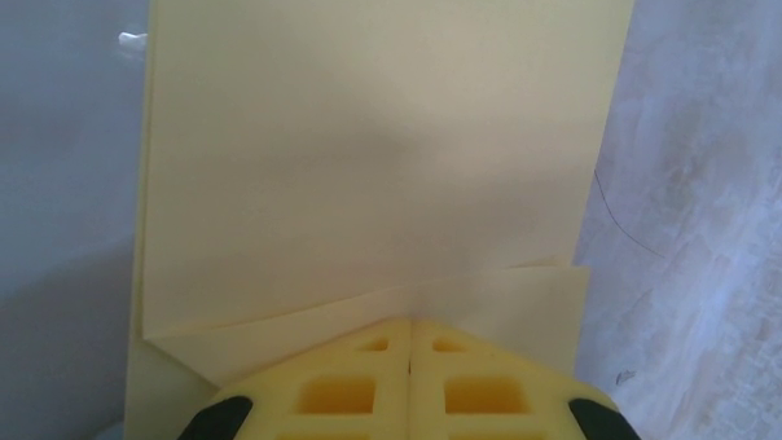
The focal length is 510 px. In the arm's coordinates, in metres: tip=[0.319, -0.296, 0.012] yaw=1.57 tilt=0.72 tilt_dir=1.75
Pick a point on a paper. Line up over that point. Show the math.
Paper: pixel (387, 75)
Spot straight below the gripper: (408, 342)
Error right in the image: about -0.004 m
Error up in the image: about 0.050 m
Image right, in the arm's axes = (cos(yaw), sin(yaw)) = (cos(1.57), sin(1.57)) = (0.001, 1.000)
Image up, in the arm's axes = (-sin(yaw), cos(yaw)) = (-1.000, 0.001)
Move = error right * image right + error up * image up = -0.004 * (0.001, 1.000) + 0.050 * (-1.000, 0.001) = (-0.050, -0.004) m
Target = tip + move = (0.319, -0.296) + (-0.050, -0.004) = (0.269, -0.300) m
Distance to move = sqrt((-0.050)^2 + (-0.004)^2) = 0.050 m
Lined up before moving (within 0.02 m)? 0.050 >= 0.02, so no
